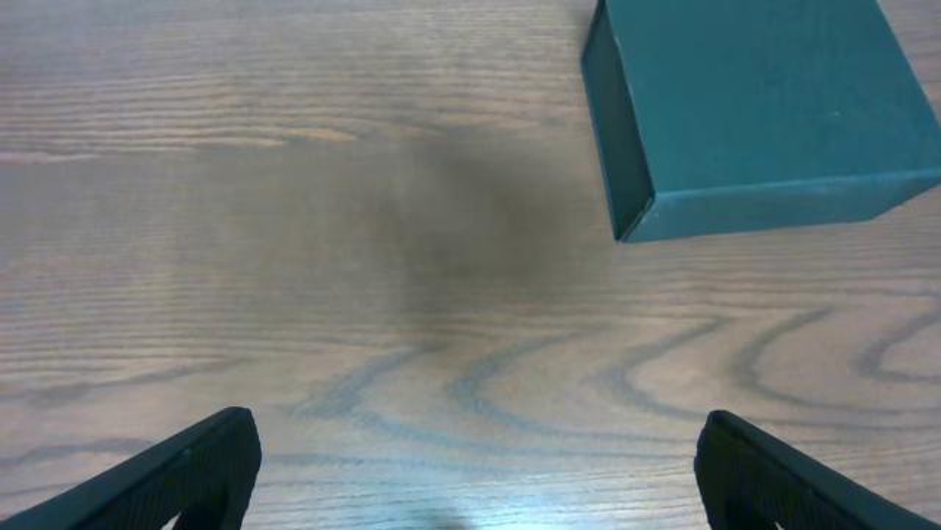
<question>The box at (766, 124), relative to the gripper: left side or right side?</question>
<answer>right</answer>
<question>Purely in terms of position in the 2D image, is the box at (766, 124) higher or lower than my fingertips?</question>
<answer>higher</answer>
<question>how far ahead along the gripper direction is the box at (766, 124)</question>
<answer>10.0 inches</answer>
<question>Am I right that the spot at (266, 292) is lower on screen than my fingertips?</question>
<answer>no</answer>
